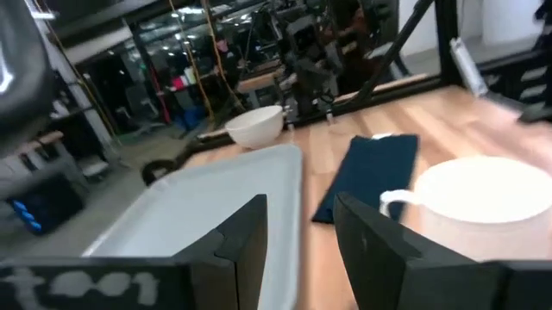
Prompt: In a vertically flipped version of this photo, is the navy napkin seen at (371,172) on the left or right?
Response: right

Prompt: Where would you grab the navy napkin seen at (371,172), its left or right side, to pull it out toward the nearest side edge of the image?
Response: right

